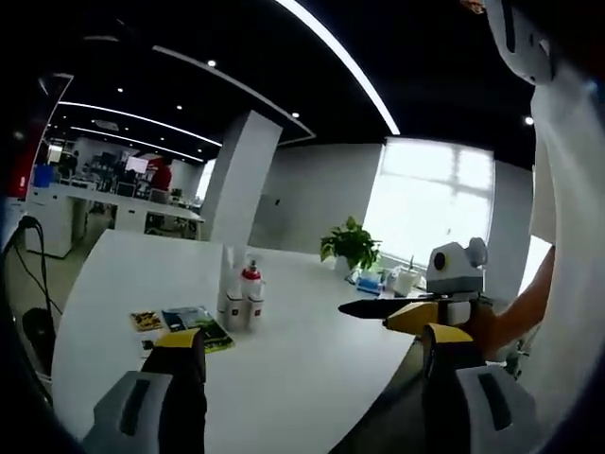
### Of the spot at pixel (x=362, y=207) and the spot at pixel (x=326, y=383), is the latter farther from the camera?
Nope

### Of the spot at pixel (x=210, y=318) and the spot at pixel (x=440, y=223), is the latter farther from the camera?
Yep

### Of the spot at pixel (x=349, y=162) and the spot at pixel (x=274, y=171), is the latter farther from the camera?
Yep

### need distance the spot at pixel (x=326, y=383) to the spot at pixel (x=349, y=162)
In metres, please.
Around 3.05 m

### For this image, is the spot at pixel (x=377, y=348) less than 0.71 m away from the camera?
Yep

